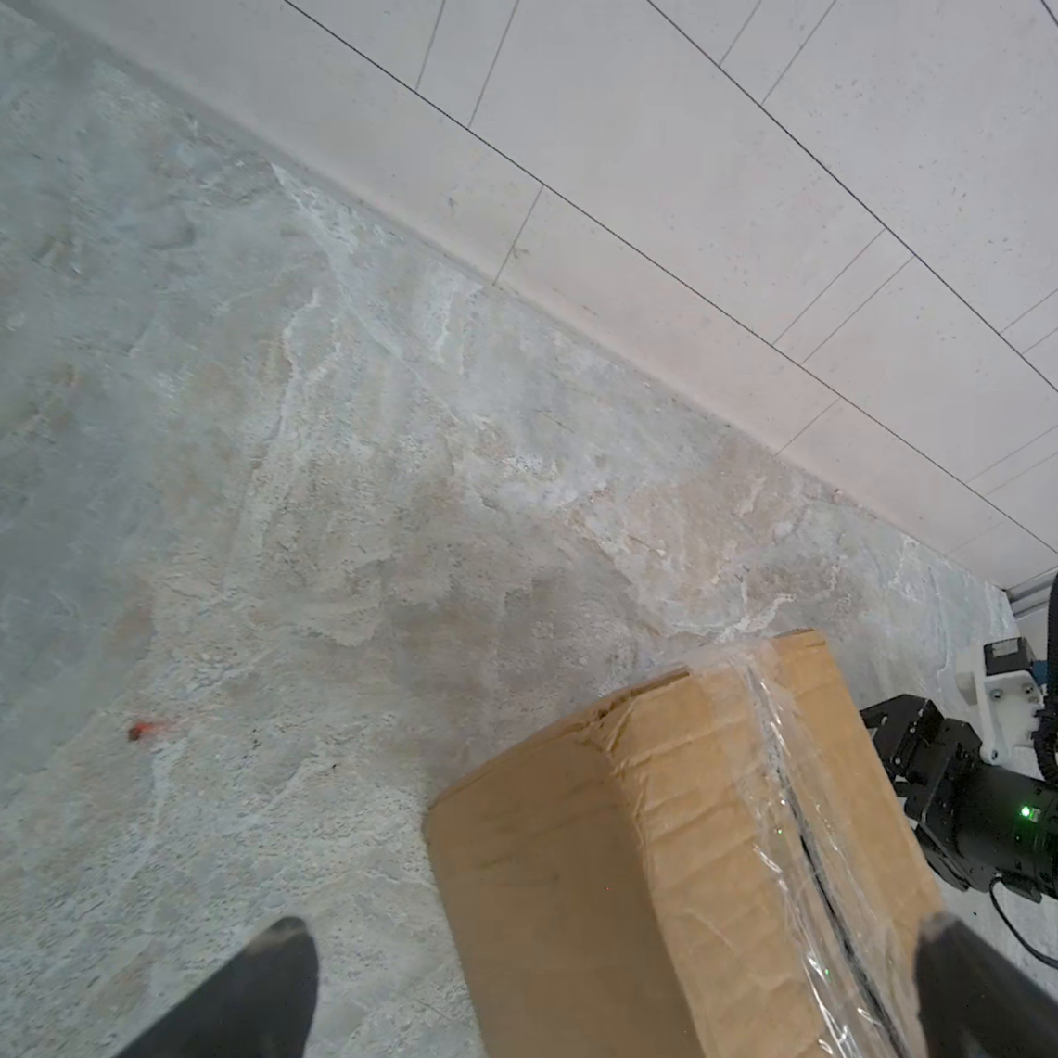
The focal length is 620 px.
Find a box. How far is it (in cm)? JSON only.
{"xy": [689, 890], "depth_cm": 17.5}
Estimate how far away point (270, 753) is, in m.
0.27
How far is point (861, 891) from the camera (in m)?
0.21
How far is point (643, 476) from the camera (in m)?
0.50
